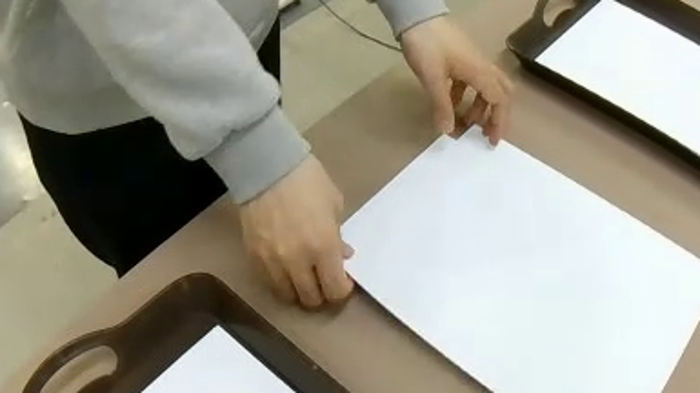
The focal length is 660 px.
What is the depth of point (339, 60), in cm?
205.2
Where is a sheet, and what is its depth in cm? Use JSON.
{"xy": [559, 302], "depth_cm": 55.8}
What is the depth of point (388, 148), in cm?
65.3
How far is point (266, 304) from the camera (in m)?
0.55
